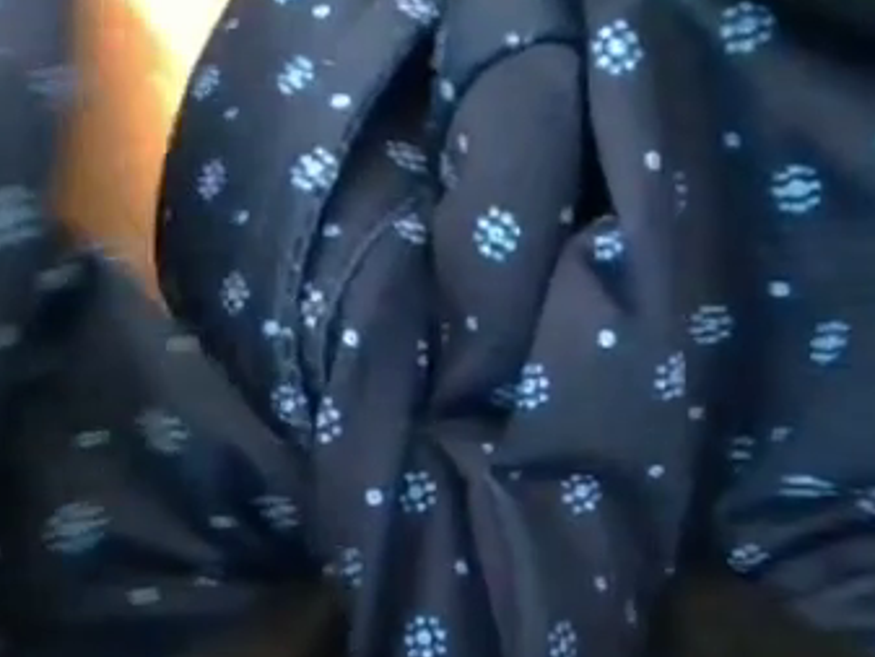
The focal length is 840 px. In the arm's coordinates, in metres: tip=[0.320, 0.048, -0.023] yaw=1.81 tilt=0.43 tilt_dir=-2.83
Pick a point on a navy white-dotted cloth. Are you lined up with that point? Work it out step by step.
Navy white-dotted cloth: at (647, 377)
Spot straight below the gripper: (518, 598)
Offset right in the picture ≈ 0.013 m
Offset up in the picture ≈ 0.026 m
Picture right, in the arm's axes = (cos(yaw), sin(yaw)) = (cos(1.81), sin(1.81)) = (-0.237, 0.972)
Picture up, in the arm's axes = (-sin(yaw), cos(yaw)) = (-0.972, -0.237)
Move = offset right × picture right + offset up × picture up = 0.013 × (-0.237, 0.972) + 0.026 × (-0.972, -0.237) = (-0.028, 0.006) m
Goal = tip + move = (0.320, 0.048) + (-0.028, 0.006) = (0.292, 0.054) m
Distance to move = √((-0.028)² + 0.006²) = 0.029 m
Lined up (within 0.02 m)? 0.029 ≥ 0.02, so no
